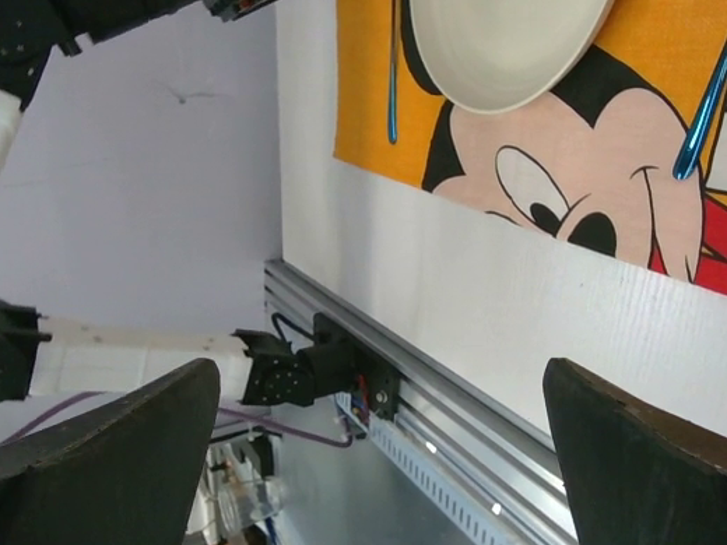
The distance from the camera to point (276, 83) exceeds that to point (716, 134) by 56.7 cm.
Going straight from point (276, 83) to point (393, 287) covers 43.0 cm.
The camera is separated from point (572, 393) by 12.4 cm.
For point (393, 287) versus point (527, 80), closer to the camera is point (527, 80).
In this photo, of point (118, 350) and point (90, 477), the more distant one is point (118, 350).
